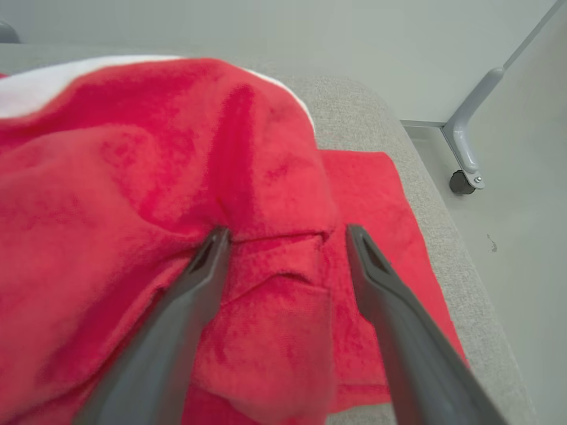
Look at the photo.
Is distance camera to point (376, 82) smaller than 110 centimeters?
Yep
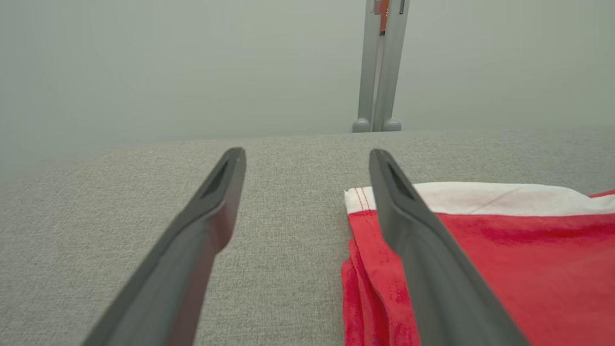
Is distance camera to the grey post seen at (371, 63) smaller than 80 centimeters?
Yep
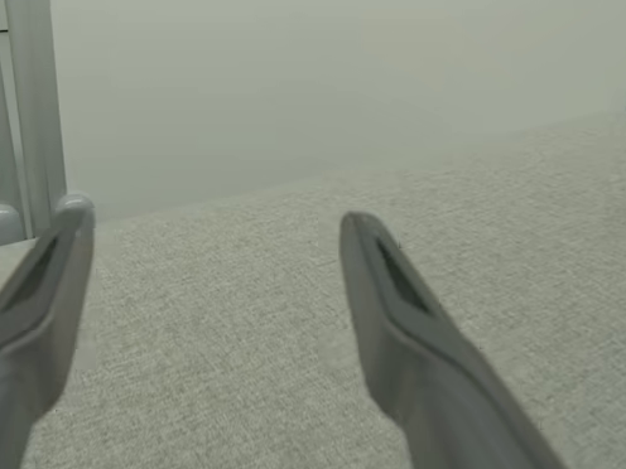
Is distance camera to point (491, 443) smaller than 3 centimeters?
Nope
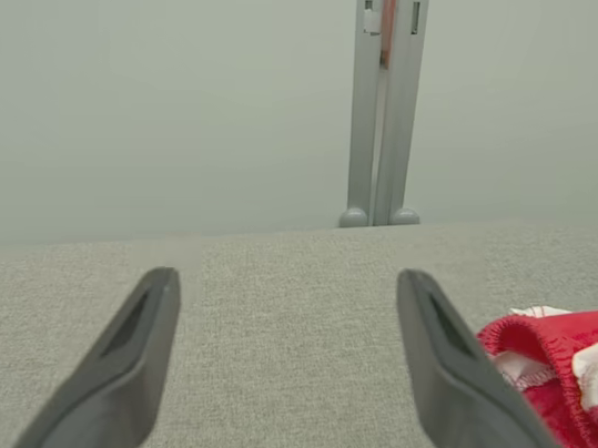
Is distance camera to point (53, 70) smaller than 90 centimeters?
Yep
